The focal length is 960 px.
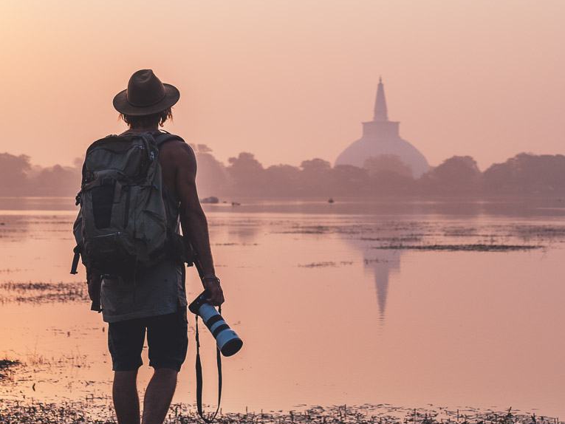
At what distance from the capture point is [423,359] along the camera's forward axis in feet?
52.5

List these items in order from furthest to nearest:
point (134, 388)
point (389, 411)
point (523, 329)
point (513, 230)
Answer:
1. point (513, 230)
2. point (523, 329)
3. point (389, 411)
4. point (134, 388)

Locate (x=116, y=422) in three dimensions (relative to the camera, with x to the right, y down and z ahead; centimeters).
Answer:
(-184, 232, 1072)

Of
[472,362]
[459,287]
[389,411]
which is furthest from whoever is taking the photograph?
[459,287]

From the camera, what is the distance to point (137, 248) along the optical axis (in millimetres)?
6283

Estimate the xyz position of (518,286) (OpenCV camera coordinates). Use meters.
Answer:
(6.67, 2.12, 27.28)

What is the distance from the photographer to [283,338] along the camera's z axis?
18208mm

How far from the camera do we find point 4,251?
135ft

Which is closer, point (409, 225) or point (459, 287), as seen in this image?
point (459, 287)

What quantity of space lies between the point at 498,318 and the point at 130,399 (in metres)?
15.5

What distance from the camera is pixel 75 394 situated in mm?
12455

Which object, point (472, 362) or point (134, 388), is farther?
point (472, 362)

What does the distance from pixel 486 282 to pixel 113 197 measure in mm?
23281

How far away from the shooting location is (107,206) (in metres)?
6.35

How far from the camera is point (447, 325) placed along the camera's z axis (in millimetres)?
19985

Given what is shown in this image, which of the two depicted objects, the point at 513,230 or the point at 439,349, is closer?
the point at 439,349

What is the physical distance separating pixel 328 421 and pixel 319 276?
1923 cm

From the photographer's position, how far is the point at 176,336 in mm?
6675

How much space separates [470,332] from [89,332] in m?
7.39

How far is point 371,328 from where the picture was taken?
1956cm

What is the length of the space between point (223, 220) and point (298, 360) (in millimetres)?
64327

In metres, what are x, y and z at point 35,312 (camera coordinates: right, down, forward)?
(-5.41, 2.20, 21.06)

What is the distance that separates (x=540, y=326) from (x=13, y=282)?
15.4m
